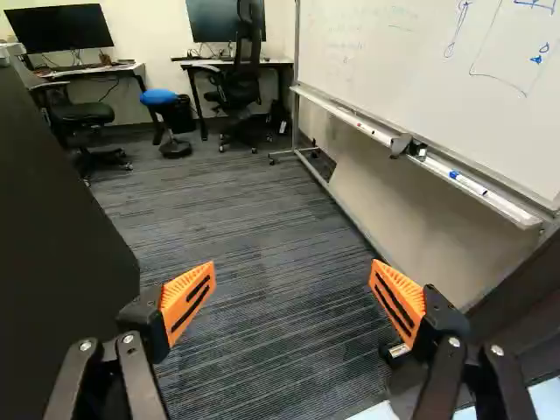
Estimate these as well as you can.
- closer to camera (the spot at (513, 160) vs the spot at (264, 156)): The spot at (513, 160)
- the spot at (360, 293) → the spot at (513, 160) length: 79.4 centimeters
- camera range to the spot at (360, 293): 107.5 centimeters
- the spot at (108, 96) distance to camera: 250.8 centimeters
- the spot at (108, 96)–the spot at (432, 34) distance: 336.6 centimeters
